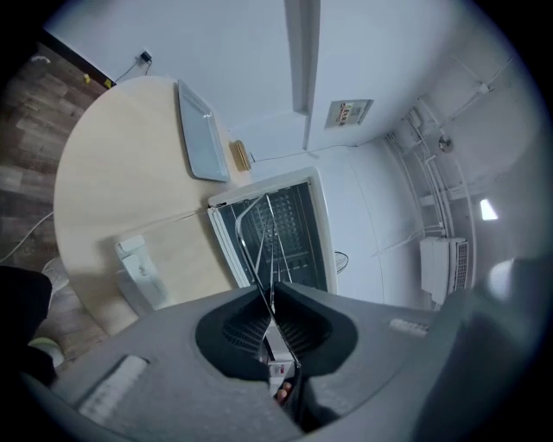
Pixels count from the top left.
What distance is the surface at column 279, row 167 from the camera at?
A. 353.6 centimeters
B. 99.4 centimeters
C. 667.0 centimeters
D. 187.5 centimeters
D.
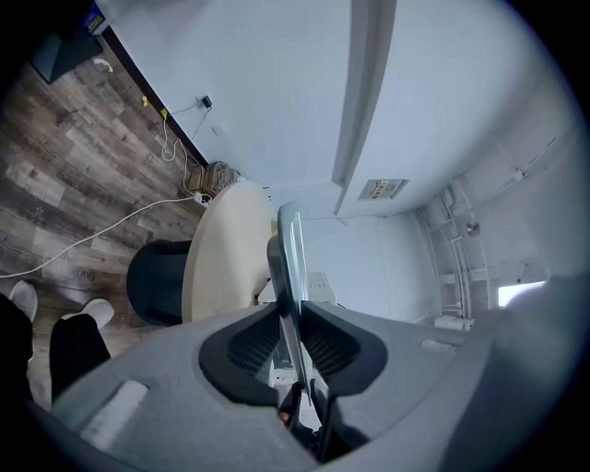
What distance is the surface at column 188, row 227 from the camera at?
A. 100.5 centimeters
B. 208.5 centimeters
A.
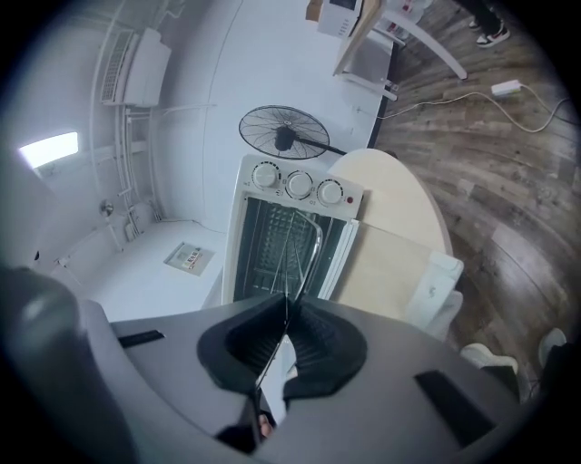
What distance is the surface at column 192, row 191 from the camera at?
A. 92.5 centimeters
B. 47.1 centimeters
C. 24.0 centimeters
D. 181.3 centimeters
D.
